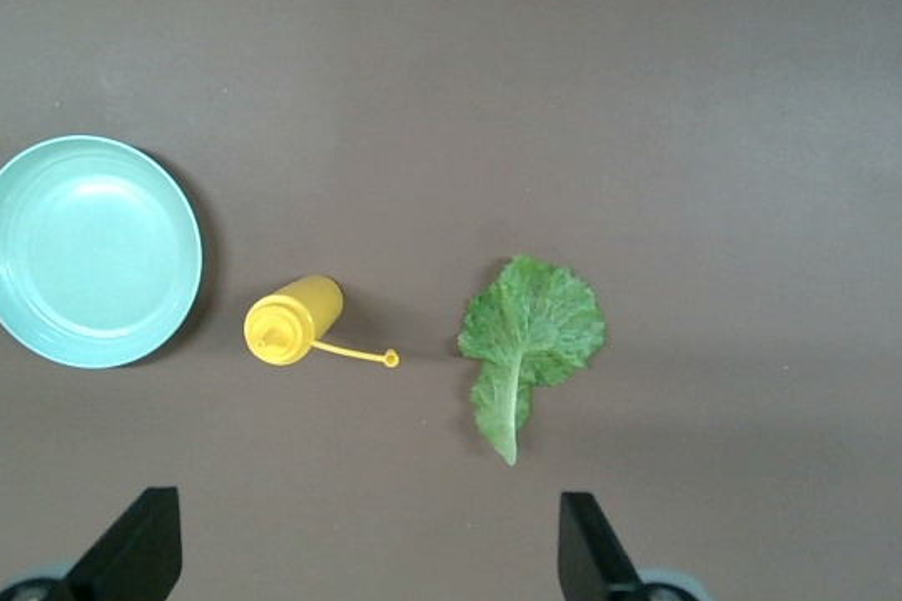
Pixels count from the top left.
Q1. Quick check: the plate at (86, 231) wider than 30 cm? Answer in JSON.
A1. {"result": false}

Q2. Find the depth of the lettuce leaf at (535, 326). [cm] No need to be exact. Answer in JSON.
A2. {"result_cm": 55}

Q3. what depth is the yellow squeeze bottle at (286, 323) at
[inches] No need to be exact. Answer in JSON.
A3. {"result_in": 17}

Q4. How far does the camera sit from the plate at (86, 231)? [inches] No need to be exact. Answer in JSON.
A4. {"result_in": 22}

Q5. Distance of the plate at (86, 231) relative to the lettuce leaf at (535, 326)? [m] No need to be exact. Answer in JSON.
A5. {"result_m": 0.40}

